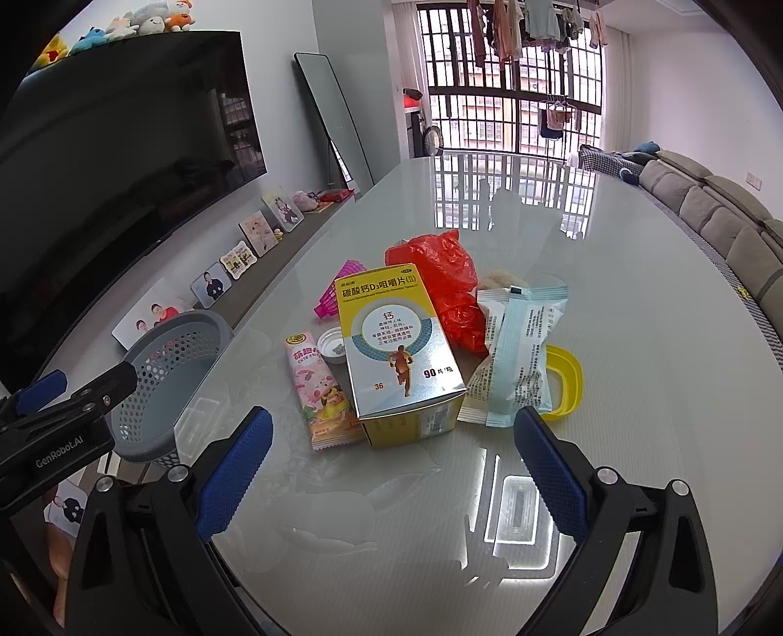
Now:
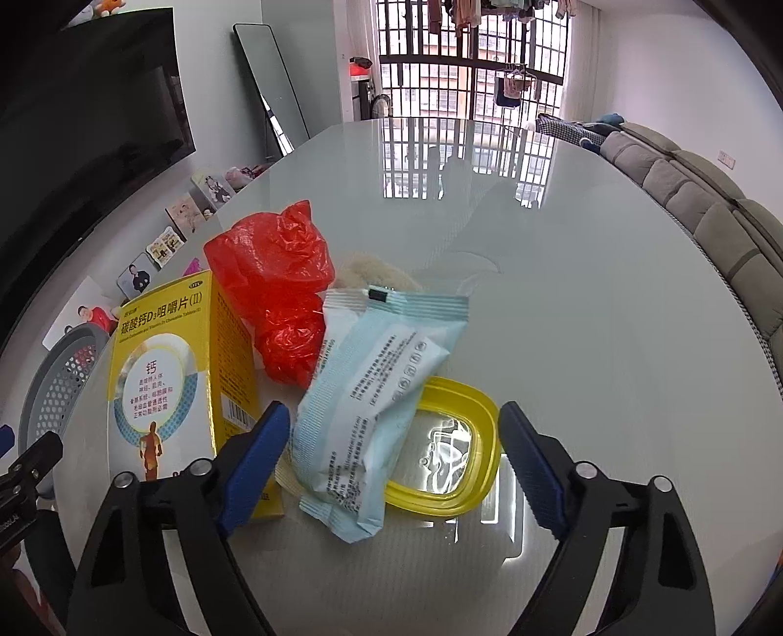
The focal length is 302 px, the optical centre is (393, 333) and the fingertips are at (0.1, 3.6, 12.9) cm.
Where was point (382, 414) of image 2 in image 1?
[543, 344]
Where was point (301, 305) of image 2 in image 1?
[461, 297]
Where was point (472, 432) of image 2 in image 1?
[561, 381]
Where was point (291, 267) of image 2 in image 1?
[455, 273]
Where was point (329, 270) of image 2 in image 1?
[475, 278]
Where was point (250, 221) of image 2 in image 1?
[428, 239]
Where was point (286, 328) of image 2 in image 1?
[455, 310]
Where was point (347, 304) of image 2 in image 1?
[495, 298]
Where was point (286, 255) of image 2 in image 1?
[450, 265]
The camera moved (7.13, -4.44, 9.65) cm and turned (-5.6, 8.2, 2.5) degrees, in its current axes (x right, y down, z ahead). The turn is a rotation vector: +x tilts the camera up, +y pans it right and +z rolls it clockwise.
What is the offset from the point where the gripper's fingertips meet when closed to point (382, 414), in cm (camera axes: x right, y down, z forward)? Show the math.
Same point in image 1: (543, 344)
Lens distortion: small
Without the rotation = (543, 344) rotated by (5.6, -8.2, -2.5) degrees = (492, 309)
Shift in x = 492 - 382 = 110 px
Pixels from centre = 492 - 393 = 99 px
Depth = (focal length * move right - pixels from centre * move ahead) / shift = (302 * 7.13 - 99 * 9.65) / 110 = (2153.26 - 955.35) / 110 = 1197.91 / 110 = 10.9 cm
Right of the camera = (x - centre x) * depth / focal length = (382 - 393) * 10.9 / 302 = -0.4 cm
Down from the camera = (y - centre y) * depth / focal length = (414 - 333) * 10.9 / 302 = 2.9 cm
From the fingertips = (right, down, depth) - fingertips = (-0.4, 2.9, 10.9) - (0.1, 3.6, 12.9) = (-0.5, -0.7, -2.0) cm
Is that point where the fingertips would close? maybe
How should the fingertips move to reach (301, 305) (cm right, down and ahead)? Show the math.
Same point in image 1: (461, 297)
Lens distortion: small
Without the rotation = (461, 297) rotated by (5.6, -8.2, -2.5) degrees = (415, 266)
Shift in x = 415 - 301 = 114 px
Pixels from centre = 415 - 393 = 22 px
Depth = (focal length * move right - pixels from centre * move ahead) / shift = (302 * 7.13 - 22 * 9.65) / 114 = (2153.26 - 212.3) / 114 = 1940.96 / 114 = 17.0 cm
Right of the camera ≈ -5.4 cm
Down from the camera ≈ -1.6 cm
From the fingertips = (right, down, depth) - fingertips = (-5.4, -1.6, 17.0) - (0.1, 3.6, 12.9) = (-5.5, -5.2, 4.1) cm
Is that point where the fingertips would close? no
